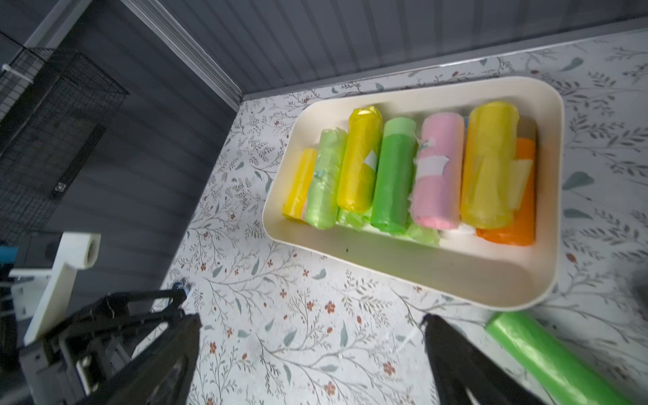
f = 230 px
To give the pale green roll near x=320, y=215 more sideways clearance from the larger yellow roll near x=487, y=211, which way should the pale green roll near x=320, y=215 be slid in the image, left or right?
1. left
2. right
1.
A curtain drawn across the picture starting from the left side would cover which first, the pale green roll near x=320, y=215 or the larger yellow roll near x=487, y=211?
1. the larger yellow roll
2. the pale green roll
2.
